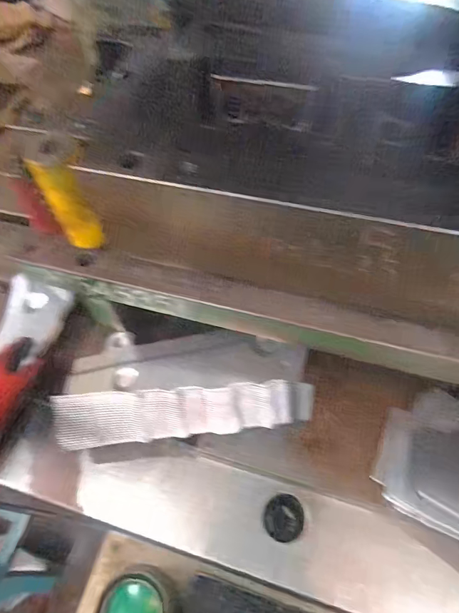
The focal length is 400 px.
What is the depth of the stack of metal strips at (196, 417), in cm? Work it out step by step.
Edges: (53, 424), (313, 399)
True size ≈ 28.8 cm
Size in pixels = √((313 − 53)² + (424 − 399)²) = 261 px
Depth = focal length × true size / size in pixels = 400 × 28.8 / 261 = 44.1 cm
